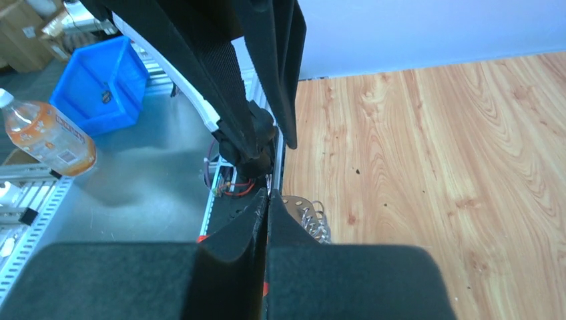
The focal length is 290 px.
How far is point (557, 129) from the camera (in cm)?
46.1
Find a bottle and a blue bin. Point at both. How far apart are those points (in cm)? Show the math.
Bottle: at (42, 131), depth ≈ 52.7 cm
Blue bin: at (97, 97), depth ≈ 75.8 cm
Difference in the image plane ≈ 12.3 cm
Depth difference = 75.8 − 52.7 = 23.1 cm
Straight-line distance = √(difference in the image plane² + depth difference²) = √(12.3² + 23.1²) = 26.2 cm
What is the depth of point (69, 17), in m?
1.08
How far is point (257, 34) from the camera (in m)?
0.12
